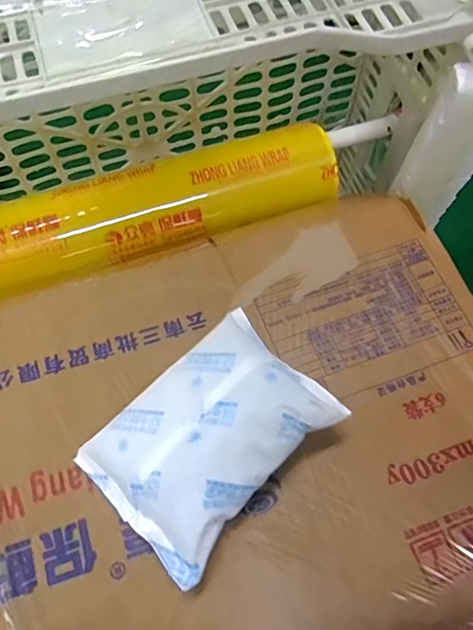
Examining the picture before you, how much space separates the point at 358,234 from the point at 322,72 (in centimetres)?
19.6

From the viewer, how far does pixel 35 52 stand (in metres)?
0.35

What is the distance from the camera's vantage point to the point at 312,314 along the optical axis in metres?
0.42

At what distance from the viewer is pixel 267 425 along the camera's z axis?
0.31 meters

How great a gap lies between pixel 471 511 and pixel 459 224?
71.0 centimetres

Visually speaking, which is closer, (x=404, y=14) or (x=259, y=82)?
(x=404, y=14)

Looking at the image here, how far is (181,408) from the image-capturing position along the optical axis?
0.33 meters

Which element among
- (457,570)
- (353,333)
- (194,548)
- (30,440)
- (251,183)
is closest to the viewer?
(194,548)

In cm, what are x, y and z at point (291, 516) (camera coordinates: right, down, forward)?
(3.9, 14.3, 34.6)

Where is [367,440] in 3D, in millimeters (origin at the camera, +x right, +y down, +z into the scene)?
(99, 95, 368)

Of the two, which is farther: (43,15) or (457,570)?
(43,15)

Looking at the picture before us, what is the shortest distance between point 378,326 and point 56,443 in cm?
27.4

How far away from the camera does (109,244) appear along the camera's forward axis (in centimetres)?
45.7

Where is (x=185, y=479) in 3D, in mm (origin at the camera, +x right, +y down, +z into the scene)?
(-31, 101, 301)

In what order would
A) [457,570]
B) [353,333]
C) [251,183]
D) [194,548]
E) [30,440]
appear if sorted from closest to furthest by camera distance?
1. [194,548]
2. [457,570]
3. [30,440]
4. [353,333]
5. [251,183]

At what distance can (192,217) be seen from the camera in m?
0.47

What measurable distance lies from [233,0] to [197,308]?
24.2 centimetres

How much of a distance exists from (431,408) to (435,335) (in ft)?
0.21

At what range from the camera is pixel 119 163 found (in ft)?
1.73

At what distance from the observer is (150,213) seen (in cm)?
46.1

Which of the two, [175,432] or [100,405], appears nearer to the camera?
[175,432]

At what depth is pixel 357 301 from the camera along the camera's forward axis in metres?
0.42

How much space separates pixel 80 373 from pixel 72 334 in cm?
3.7
